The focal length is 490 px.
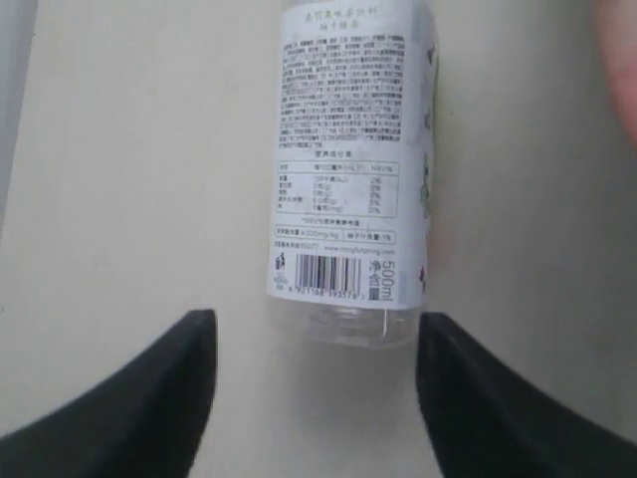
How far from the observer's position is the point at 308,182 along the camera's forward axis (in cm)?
18.1

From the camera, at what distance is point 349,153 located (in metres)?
0.176

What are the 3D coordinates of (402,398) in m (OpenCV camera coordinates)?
(0.040, 0.084, 0.228)

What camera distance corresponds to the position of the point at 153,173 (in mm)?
280

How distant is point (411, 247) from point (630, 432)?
120 mm

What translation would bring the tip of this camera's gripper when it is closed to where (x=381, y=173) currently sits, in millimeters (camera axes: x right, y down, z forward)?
(21, -47, 53)

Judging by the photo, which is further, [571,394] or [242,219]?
[242,219]

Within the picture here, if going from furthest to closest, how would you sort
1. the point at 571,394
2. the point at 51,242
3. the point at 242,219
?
the point at 51,242 > the point at 242,219 > the point at 571,394

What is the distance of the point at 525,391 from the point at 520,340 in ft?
0.459

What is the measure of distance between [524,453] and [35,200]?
1.060ft

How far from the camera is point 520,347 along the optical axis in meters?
0.211

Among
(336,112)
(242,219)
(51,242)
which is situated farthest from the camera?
(51,242)

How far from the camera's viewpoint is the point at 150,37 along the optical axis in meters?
0.283

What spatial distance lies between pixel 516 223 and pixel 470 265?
1.04 inches

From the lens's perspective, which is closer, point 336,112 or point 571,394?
point 336,112

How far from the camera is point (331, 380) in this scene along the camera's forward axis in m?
0.240

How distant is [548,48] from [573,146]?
0.142 ft

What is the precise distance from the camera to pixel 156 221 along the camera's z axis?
0.913 feet

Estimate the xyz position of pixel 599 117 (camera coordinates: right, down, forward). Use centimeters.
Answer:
(11.6, -4.1, 20.2)

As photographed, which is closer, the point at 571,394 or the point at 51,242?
the point at 571,394

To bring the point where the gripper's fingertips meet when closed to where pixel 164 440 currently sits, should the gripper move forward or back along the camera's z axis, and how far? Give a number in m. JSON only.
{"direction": "back", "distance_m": 0.039}

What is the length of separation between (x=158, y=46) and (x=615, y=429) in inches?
11.39

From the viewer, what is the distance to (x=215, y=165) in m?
0.266

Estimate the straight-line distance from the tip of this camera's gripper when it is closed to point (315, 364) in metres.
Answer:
0.130

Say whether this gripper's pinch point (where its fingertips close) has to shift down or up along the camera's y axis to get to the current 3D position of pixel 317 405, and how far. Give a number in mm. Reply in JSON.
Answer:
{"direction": "down", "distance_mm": 61}

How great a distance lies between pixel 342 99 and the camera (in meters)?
0.177

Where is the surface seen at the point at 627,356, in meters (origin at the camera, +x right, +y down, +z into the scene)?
(0.124, 0.055, 0.197)
